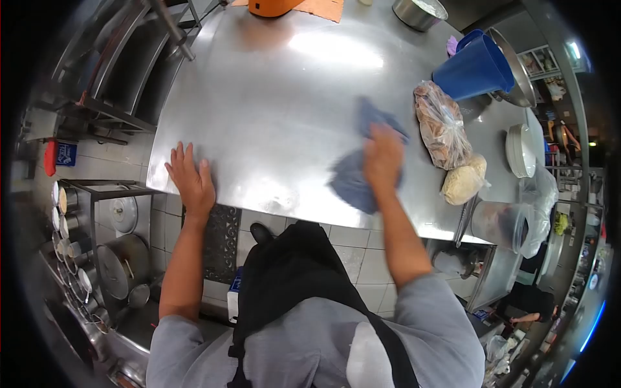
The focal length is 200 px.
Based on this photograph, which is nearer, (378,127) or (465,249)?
(378,127)

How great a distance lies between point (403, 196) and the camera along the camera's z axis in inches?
20.00

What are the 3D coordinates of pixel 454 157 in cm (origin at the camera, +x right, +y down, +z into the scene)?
(39.6, -11.7, 45.6)

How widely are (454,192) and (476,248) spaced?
124.5 cm

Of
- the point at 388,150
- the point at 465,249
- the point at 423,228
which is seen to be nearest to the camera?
the point at 388,150

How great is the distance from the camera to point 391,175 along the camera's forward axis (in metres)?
0.442

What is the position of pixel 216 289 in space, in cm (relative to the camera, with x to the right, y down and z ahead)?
(-82.2, 75.6, 137.5)

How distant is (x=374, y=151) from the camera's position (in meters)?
0.443

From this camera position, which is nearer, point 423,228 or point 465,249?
point 423,228

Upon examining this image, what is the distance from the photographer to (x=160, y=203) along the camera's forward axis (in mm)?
1055

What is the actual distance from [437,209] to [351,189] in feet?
0.992

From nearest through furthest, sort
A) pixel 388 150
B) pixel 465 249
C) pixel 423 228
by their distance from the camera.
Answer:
pixel 388 150, pixel 423 228, pixel 465 249

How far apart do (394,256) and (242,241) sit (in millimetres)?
1125

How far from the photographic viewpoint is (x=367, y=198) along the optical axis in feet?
1.470

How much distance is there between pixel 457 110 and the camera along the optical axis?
0.449 m

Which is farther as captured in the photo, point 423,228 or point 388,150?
point 423,228

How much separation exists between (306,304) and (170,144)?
1.544ft

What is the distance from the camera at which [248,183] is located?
43.4 cm

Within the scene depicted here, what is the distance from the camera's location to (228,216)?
4.049 feet

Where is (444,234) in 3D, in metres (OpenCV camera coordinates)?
(0.416, 0.116, 0.537)

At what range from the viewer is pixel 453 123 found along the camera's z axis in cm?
43.2

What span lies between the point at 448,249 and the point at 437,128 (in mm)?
1182

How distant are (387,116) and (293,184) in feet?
0.977
